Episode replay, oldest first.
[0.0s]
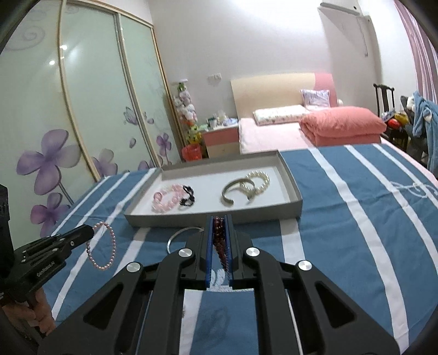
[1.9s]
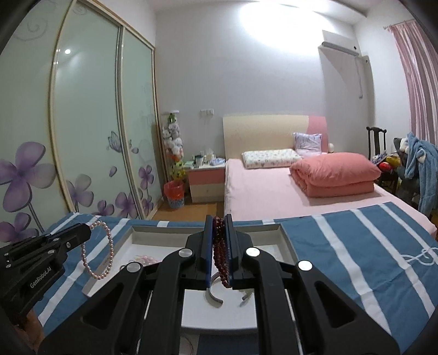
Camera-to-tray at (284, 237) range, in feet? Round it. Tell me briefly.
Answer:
Close to 1 ft.
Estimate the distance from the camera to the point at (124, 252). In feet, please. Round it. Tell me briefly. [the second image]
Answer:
About 1 ft from the camera.
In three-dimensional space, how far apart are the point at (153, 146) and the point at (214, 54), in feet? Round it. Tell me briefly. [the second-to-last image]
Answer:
Roughly 5 ft in a straight line.
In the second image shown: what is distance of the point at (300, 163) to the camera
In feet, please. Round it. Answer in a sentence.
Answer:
The point at (300, 163) sits about 4 ft away.
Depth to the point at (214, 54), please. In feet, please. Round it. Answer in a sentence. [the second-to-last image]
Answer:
The depth is 6 ft.
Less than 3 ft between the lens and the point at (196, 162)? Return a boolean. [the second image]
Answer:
false
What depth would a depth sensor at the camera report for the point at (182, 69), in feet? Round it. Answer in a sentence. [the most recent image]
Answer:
It's roughly 6 ft from the lens.
